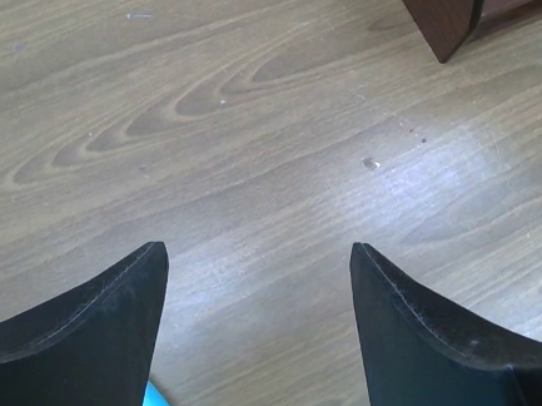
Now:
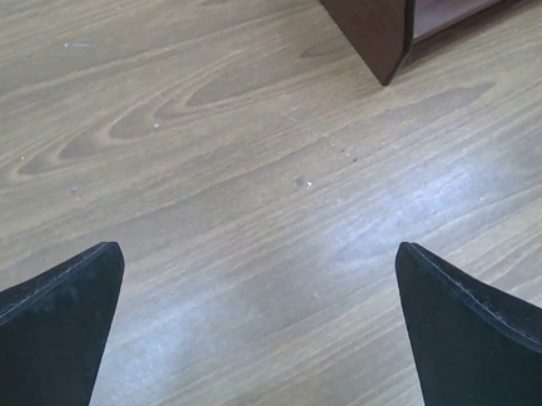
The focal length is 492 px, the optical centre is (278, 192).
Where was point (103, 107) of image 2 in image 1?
[168, 81]
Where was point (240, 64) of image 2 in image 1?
[307, 38]
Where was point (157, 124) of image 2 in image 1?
[223, 101]
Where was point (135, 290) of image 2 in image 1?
[207, 269]
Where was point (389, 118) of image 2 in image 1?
[459, 97]
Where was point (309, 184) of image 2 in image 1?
[378, 165]
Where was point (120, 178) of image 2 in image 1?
[188, 156]
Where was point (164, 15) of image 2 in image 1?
out of view
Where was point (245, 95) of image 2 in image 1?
[312, 71]
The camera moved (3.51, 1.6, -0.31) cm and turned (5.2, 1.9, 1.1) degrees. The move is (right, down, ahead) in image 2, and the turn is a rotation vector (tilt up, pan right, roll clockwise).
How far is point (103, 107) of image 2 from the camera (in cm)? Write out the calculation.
Same point in image 1: (168, 81)
Lens distortion: small
With the camera's turn undone = (168, 81) rotated by (-5.2, -1.9, -1.1) degrees = (151, 129)
Parallax in x = 151 - 103 = 48 px
Pixels from centre = 151 - 278 = -127 px
Depth = (focal length * move right - pixels from centre * move ahead) / parallax = (492 * 3.51 - (-127) * (-0.31)) / 48 = (1726.92 - 39.37) / 48 = 1687.55 / 48 = 35.2 cm
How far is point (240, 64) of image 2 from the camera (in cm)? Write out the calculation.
Same point in image 1: (307, 38)
Lens distortion: small
With the camera's turn undone = (307, 38) rotated by (-5.2, -1.9, -1.1) degrees = (288, 86)
Parallax in x = 288 - 240 = 48 px
Pixels from centre = 288 - 278 = 10 px
Depth = (focal length * move right - pixels from centre * move ahead) / parallax = (492 * 3.51 - 10 * (-0.31)) / 48 = (1726.92 - (-3.1)) / 48 = 1730.02 / 48 = 36.0 cm
